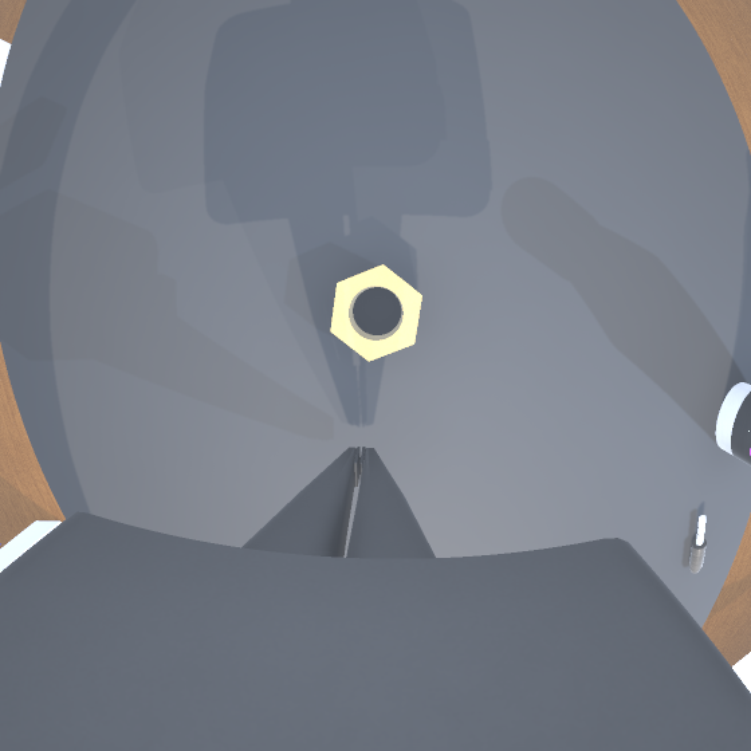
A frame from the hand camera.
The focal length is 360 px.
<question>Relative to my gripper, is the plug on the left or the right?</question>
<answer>Right.</answer>
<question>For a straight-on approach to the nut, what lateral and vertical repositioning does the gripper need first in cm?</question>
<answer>Right 0.3 cm, up 4.9 cm.</answer>
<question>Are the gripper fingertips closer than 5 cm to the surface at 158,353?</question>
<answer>No.</answer>
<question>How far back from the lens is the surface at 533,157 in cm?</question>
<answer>12.9 cm.</answer>
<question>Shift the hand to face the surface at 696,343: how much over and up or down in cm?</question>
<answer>Right 18.9 cm, up 5.3 cm.</answer>
